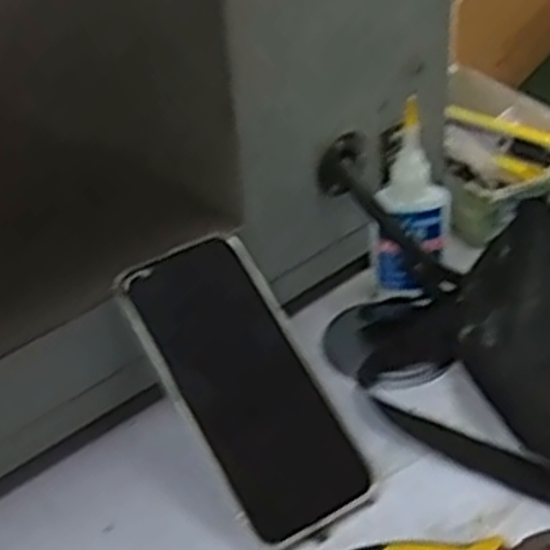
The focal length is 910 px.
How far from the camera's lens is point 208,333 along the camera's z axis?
18.97 inches

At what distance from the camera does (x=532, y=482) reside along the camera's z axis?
467 mm

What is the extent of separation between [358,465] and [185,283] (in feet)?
0.436

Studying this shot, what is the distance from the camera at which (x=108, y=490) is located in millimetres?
483

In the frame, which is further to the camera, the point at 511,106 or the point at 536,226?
the point at 511,106

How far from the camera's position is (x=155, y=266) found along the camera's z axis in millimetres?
489

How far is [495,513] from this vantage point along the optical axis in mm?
460

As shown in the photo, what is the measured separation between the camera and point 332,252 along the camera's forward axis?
58.3cm

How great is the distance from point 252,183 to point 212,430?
0.143 m

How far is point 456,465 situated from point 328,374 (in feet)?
0.323

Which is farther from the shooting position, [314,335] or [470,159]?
[470,159]

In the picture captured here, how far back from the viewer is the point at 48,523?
0.465m

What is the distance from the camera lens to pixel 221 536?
0.458 metres

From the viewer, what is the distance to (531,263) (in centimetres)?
52.1

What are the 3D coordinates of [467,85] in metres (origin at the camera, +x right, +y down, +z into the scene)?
(0.155, -0.153, 0.765)

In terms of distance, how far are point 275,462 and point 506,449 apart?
12.8 centimetres

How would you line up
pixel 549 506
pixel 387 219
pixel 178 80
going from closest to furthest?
pixel 549 506
pixel 178 80
pixel 387 219

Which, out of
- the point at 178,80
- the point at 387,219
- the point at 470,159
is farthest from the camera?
the point at 470,159

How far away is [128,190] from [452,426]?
0.241 meters

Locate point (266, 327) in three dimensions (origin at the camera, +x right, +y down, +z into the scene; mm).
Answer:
(-5, 28, 492)

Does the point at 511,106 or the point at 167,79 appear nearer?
the point at 167,79

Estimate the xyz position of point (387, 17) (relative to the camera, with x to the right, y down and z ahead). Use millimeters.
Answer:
(66, -151, 554)

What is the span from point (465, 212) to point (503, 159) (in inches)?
2.70
